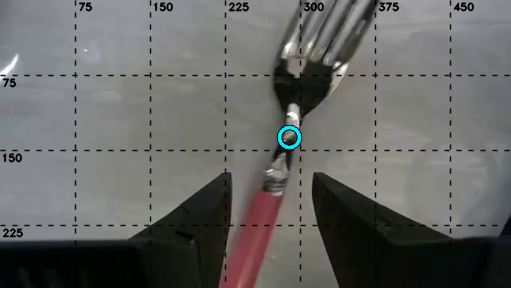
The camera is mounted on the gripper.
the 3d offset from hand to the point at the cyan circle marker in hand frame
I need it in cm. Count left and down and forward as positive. [-0.6, -1.1, 3.3]
